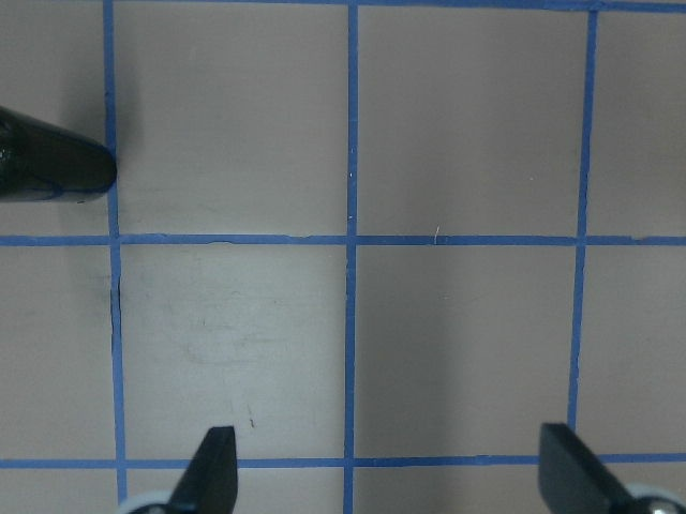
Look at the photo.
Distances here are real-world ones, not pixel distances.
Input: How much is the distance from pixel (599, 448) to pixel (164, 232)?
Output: Approximately 51.6 cm.
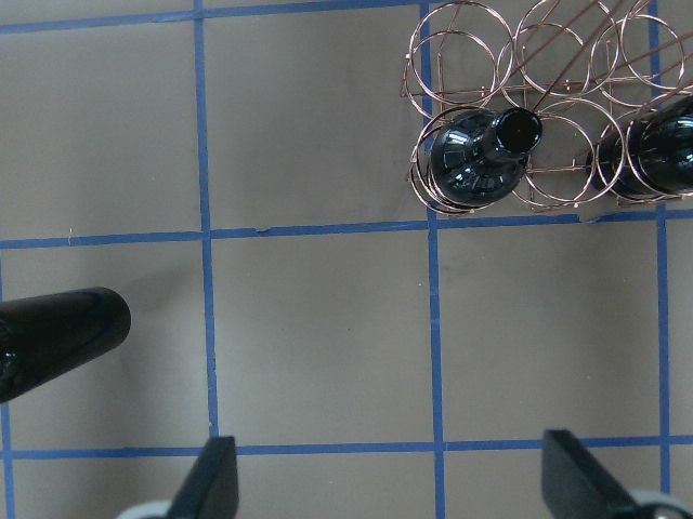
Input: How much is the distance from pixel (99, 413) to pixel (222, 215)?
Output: Approximately 26.1 cm.
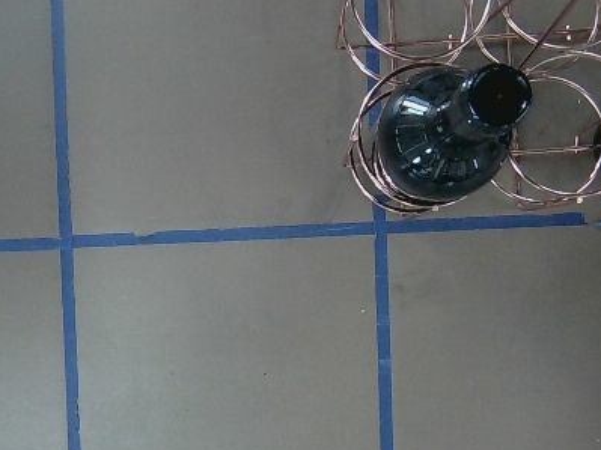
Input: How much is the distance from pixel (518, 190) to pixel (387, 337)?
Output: Approximately 14.9 cm.
